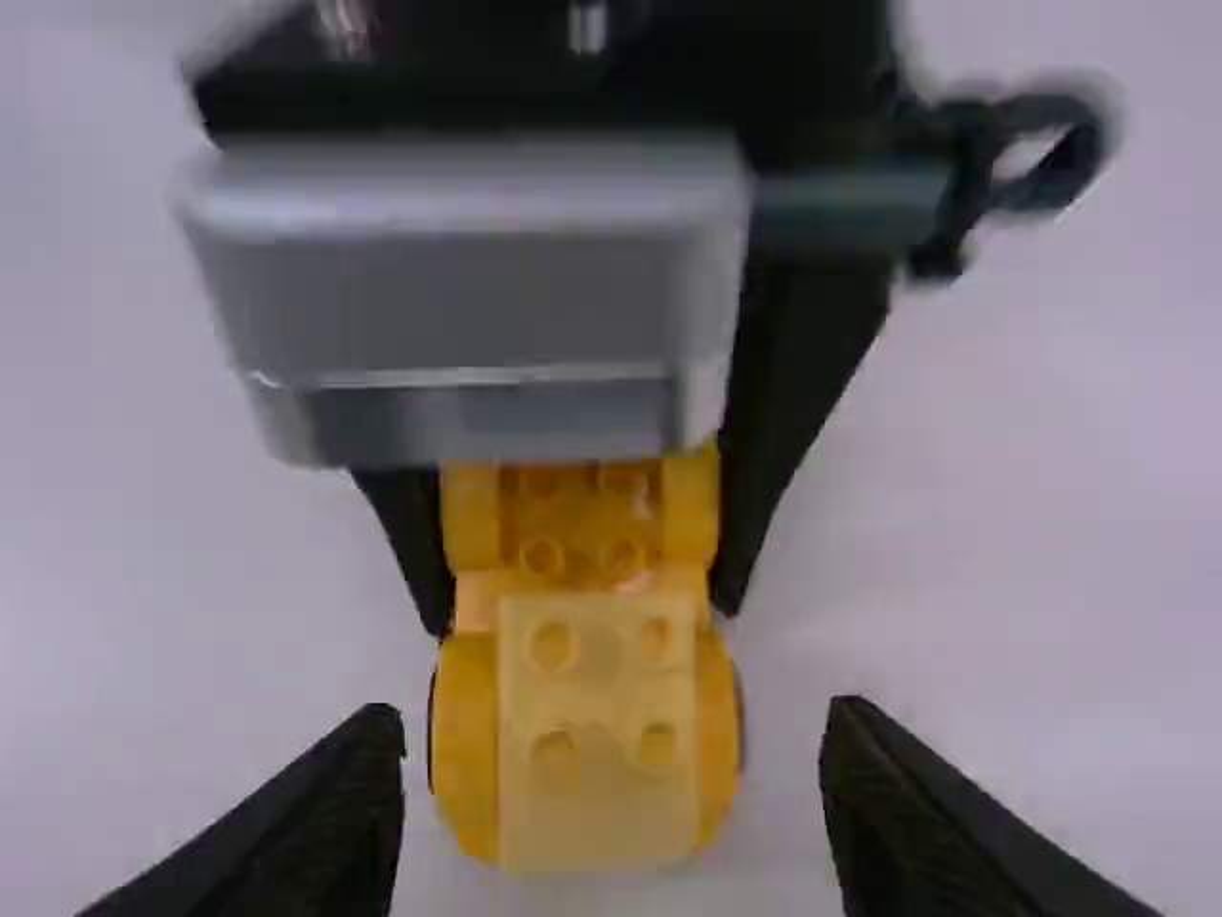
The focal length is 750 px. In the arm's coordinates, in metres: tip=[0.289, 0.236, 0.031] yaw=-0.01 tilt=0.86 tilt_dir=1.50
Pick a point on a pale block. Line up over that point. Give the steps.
Pale block: at (596, 734)
Spot straight below the gripper: (607, 753)
Error right in the image ≈ -0.002 m
Error up in the image ≈ 0.003 m
Image right, in the arm's axes = (cos(yaw), sin(yaw)) = (cos(-0.01), sin(-0.01)) = (1.000, -0.010)
Image up, in the arm's axes = (-sin(yaw), cos(yaw)) = (0.010, 1.000)
Move = error right * image right + error up * image up = -0.002 * (1.000, -0.010) + 0.003 * (0.010, 1.000) = (-0.002, 0.003) m
Goal = tip + move = (0.289, 0.236) + (-0.002, 0.003) = (0.287, 0.239) m
Distance to move = sqrt((-0.002)^2 + 0.003^2) = 0.004 m
Lined up to begin with (within 0.02 m)? 0.004 < 0.02, so yes
